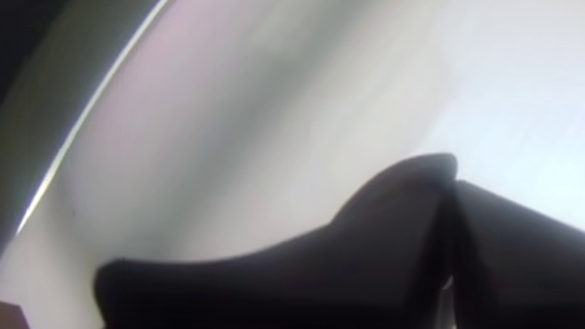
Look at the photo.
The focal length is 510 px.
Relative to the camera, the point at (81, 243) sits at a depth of 1066 mm.
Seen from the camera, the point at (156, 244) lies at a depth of 942 mm.
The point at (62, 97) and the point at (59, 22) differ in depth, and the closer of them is the point at (62, 97).
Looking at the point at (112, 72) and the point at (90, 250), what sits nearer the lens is the point at (90, 250).
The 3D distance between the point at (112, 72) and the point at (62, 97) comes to 226 mm.
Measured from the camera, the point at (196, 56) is 1068 mm away.
